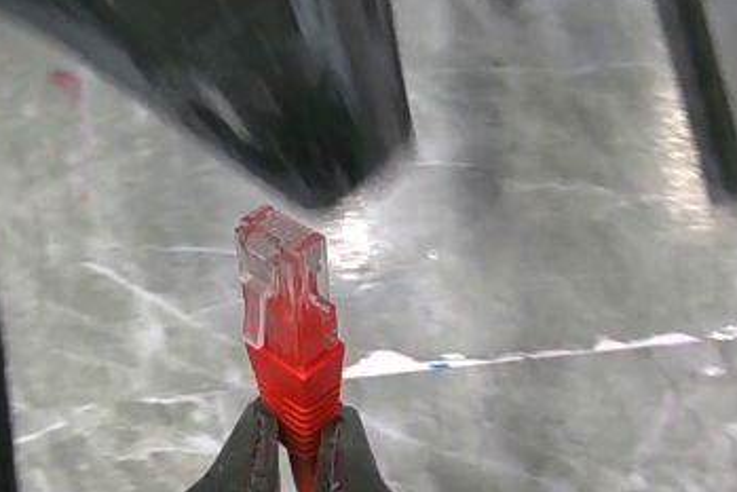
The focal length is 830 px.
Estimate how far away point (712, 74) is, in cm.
19.0
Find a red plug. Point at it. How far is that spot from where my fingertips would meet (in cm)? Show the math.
Where the fingertips would meet: pixel (302, 426), depth: about 14.9 cm
Red plug: pixel (296, 347), depth: about 12.0 cm
Ahead = object depth - fingertip depth = 12.0 - 14.9 = -2.9 cm
Right of the fingertips: about 0.0 cm
Down from the fingertips: about -1.5 cm
Distance = sqrt(ahead^2 + right^2 + down^2) = sqrt((-2.9)^2 + 0.0^2 + (-1.5)^2) = 3.3 cm
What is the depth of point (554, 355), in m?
0.20
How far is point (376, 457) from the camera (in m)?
0.22
